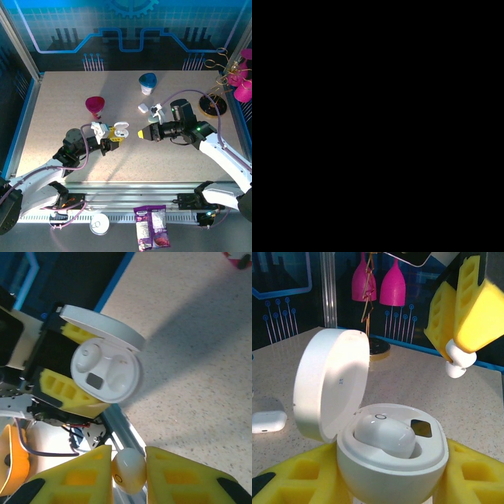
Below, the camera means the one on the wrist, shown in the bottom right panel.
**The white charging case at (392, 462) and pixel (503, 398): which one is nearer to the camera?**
The white charging case at (392, 462).

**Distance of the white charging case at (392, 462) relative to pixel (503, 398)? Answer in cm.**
55.4 centimeters.

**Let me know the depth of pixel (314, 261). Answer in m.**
0.747 meters.

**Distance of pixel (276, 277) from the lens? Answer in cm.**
64.0 centimeters.

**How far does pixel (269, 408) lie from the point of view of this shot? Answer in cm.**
41.9 centimeters.

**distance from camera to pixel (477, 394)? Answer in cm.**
49.8 centimeters.

